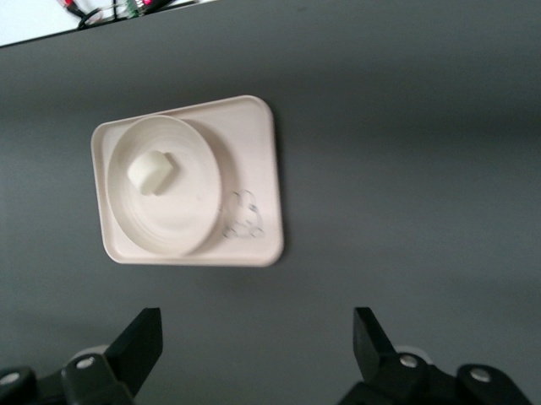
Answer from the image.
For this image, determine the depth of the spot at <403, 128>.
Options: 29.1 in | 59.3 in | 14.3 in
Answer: 14.3 in
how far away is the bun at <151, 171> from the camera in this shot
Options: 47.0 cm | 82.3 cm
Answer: 47.0 cm
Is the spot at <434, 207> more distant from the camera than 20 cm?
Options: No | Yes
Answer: Yes
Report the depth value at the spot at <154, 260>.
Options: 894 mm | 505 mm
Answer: 505 mm
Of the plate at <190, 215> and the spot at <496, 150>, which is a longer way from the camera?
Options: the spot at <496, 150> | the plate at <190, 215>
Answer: the plate at <190, 215>
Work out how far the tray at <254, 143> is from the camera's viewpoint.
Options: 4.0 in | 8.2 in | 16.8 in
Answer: 16.8 in
